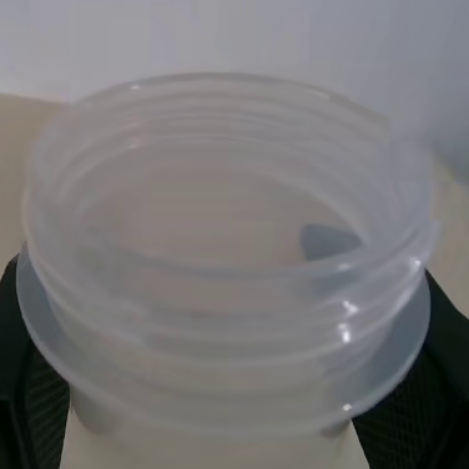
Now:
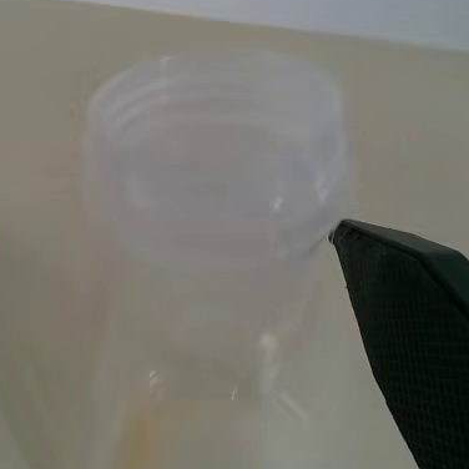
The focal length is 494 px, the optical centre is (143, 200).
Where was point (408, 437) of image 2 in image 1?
on the gripper
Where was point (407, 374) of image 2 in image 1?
on the gripper
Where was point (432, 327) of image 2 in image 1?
on the gripper
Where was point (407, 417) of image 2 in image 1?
on the gripper
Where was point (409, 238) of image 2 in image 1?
on the gripper
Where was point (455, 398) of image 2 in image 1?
on the gripper
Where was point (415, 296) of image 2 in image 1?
on the gripper
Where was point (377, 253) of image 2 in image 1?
on the gripper
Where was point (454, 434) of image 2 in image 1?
on the gripper
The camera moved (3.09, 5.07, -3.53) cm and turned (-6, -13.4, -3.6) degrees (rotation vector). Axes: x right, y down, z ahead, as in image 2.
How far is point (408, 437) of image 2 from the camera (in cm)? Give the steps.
Match in image 1: it moves with the camera, so can't triangulate
Estimated depth ≈ 7.2 cm
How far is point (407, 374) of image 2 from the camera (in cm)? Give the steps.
Match in image 1: it moves with the camera, so can't triangulate
Estimated depth ≈ 7.4 cm
